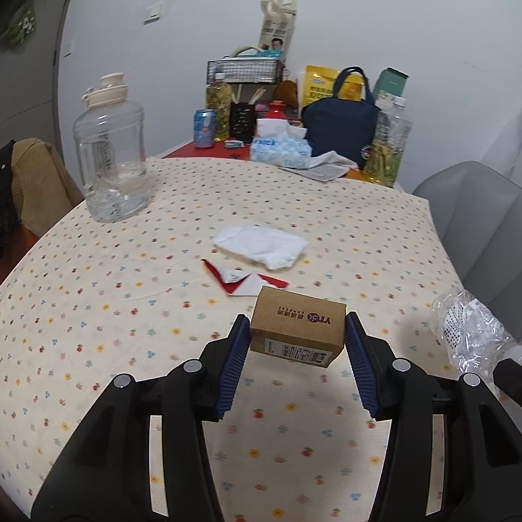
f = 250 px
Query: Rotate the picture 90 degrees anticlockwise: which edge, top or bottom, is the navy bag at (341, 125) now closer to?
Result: top
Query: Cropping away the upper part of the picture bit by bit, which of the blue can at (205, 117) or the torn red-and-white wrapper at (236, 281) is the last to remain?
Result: the torn red-and-white wrapper
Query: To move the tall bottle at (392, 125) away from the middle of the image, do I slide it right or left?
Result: right
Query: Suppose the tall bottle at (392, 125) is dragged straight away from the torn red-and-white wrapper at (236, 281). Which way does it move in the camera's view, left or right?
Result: right
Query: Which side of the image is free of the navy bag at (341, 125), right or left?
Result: left
